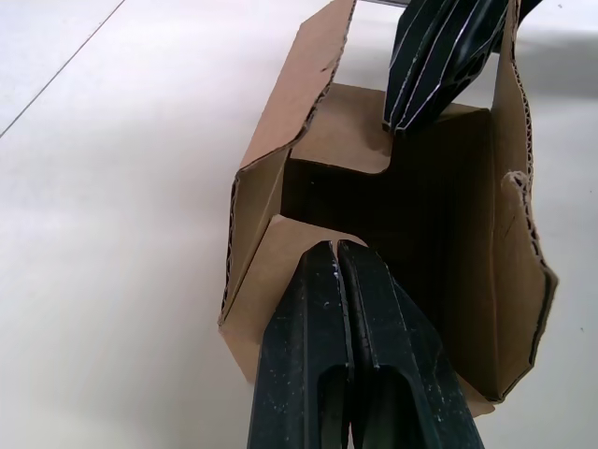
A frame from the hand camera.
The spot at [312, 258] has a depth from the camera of 8 cm.
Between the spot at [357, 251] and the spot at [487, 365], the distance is 4 cm.
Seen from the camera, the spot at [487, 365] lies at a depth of 8 cm.
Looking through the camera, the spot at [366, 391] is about 6 cm away.
